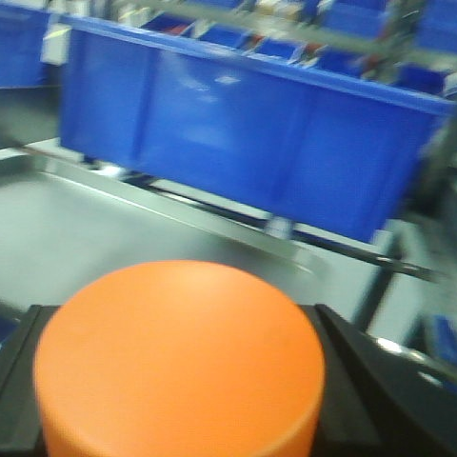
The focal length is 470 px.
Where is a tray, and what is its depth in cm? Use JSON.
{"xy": [18, 238], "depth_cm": 37.7}
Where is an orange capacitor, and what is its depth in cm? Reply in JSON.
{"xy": [180, 362], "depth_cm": 7.3}
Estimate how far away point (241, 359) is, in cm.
7.6
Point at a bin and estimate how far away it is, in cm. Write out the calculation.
Position in the image: (256, 133)
Edges: (62, 91), (413, 172)
Size in pixels = √((413 - 62)² + (172 - 91)²) = 360 px
Physical size ≈ 44.1 cm
Distance = focal length · physical size / size in pixels = 470 · 44.1 / 360 = 57.6 cm
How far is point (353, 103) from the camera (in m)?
0.512
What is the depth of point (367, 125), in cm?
51.4
